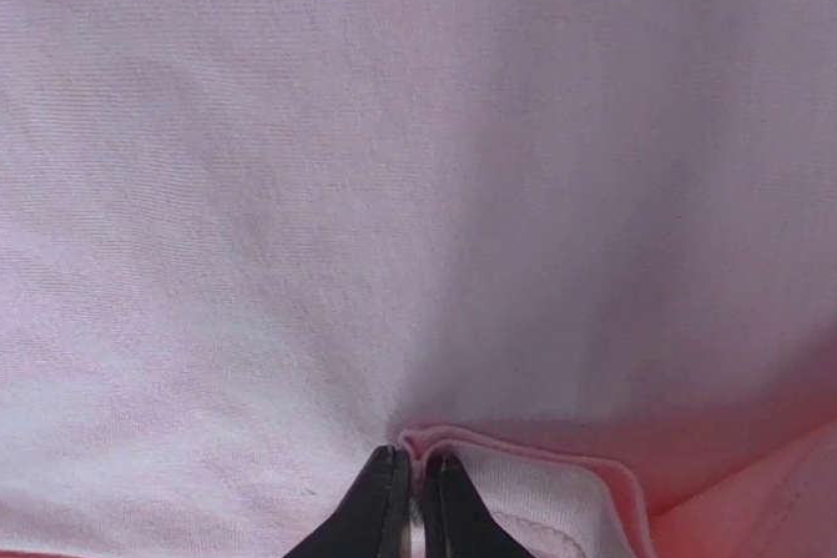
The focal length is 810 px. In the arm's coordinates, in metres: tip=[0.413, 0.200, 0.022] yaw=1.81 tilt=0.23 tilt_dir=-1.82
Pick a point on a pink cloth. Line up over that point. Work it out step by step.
Pink cloth: at (695, 214)
Going straight down, the gripper lands at: (418, 462)
Gap right in the picture ≈ 0.037 m
Gap up in the picture ≈ 0.058 m
Picture right, in the arm's axes = (cos(yaw), sin(yaw)) = (cos(1.81), sin(1.81)) = (-0.237, 0.972)
Picture up, in the arm's axes = (-sin(yaw), cos(yaw)) = (-0.972, -0.237)
Move = gap right × picture right + gap up × picture up = 0.037 × (-0.237, 0.972) + 0.058 × (-0.972, -0.237) = (-0.065, 0.022) m
Target = tip + move = (0.413, 0.200) + (-0.065, 0.022) = (0.348, 0.222) m
Distance to move = √((-0.065)² + 0.022²) = 0.069 m
Lined up already (within 0.02 m)? 0.069 ≥ 0.02, so no
